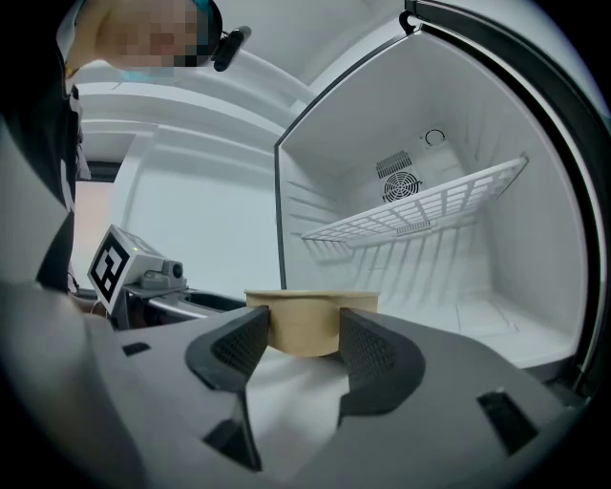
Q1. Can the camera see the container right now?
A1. yes

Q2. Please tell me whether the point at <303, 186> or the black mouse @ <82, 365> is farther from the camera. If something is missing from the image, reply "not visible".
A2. not visible

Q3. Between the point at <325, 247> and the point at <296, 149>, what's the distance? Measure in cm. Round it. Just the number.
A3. 26

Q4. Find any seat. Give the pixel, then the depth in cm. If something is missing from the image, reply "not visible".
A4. not visible

